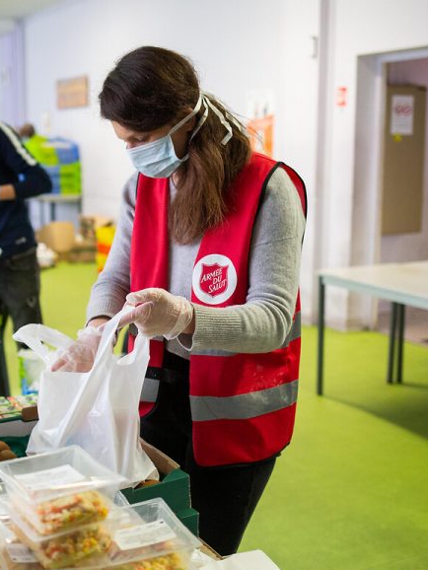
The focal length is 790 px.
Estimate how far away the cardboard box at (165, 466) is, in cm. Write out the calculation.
Opposite edges: (128, 488), (187, 508)
Physical size: about 11.5 cm
Size in the image = sqrt((187 - 128)^2 + (508 - 488)^2) = 62 px
Depth = focal length * physical size / size in the image = 790 * 11.5 / 62 = 146.5 cm
